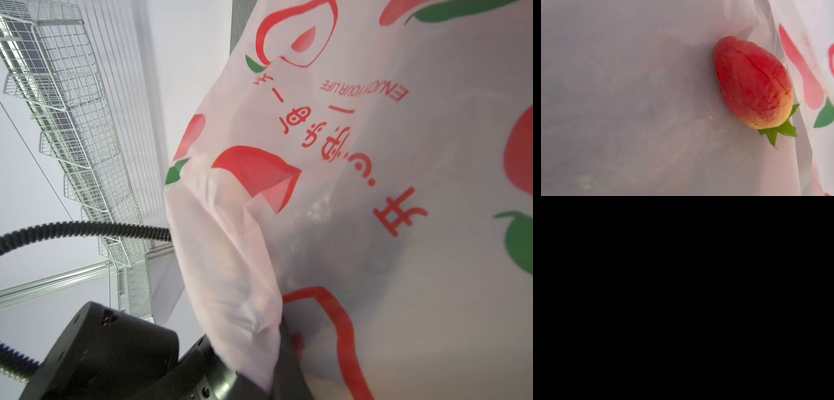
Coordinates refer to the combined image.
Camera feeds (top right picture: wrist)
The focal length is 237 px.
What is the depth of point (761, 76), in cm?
15.8
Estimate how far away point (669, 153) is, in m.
0.16
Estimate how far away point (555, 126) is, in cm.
11.4
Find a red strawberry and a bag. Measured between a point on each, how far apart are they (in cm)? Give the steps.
Red strawberry: at (753, 84), depth ≈ 15.8 cm
Bag: at (596, 106), depth ≈ 12.5 cm
Gap in the image plane ≈ 9.0 cm
Depth gap = 15.8 − 12.5 = 3.3 cm
Distance = √(gap in the image plane² + depth gap²) = √(9.0² + 3.3²) = 9.6 cm
